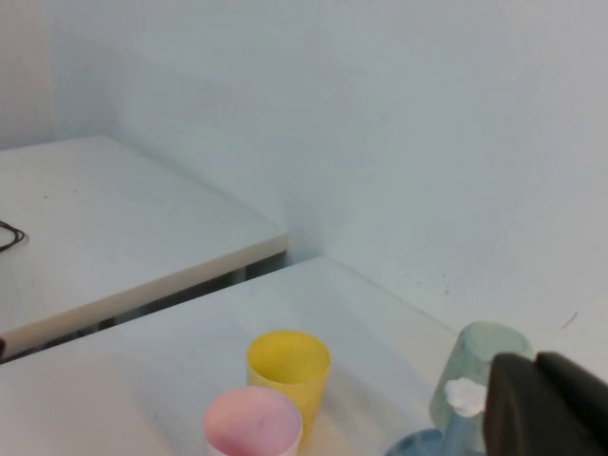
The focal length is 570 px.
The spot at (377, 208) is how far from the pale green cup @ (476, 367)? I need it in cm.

35.7

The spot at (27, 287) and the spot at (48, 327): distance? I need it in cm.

8.4

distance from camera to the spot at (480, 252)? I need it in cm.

68.0

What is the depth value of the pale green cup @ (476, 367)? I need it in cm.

45.7

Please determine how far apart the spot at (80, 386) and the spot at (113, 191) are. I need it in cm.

53.0

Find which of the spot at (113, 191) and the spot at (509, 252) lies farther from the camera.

spot at (113, 191)

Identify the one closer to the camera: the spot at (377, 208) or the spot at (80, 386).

spot at (80, 386)

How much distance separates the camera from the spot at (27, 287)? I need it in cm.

75.3

